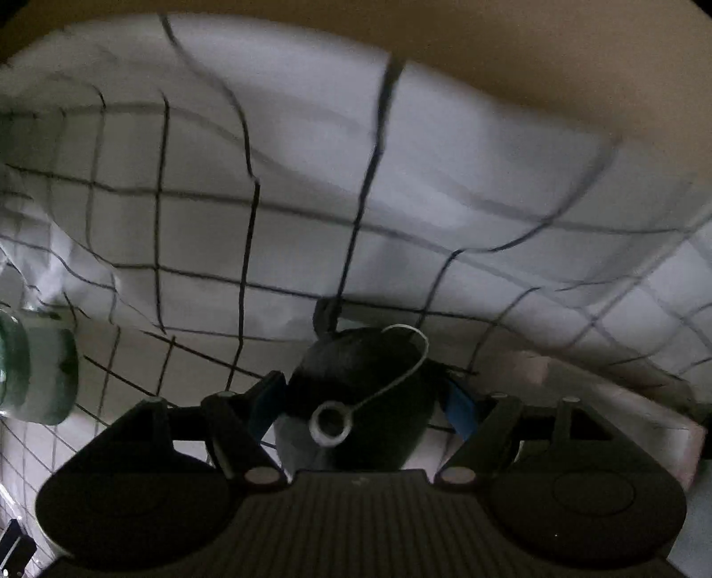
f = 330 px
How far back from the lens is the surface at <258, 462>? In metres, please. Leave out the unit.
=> 0.061
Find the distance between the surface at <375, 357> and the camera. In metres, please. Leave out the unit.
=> 0.117
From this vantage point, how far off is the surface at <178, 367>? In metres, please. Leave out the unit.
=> 0.174
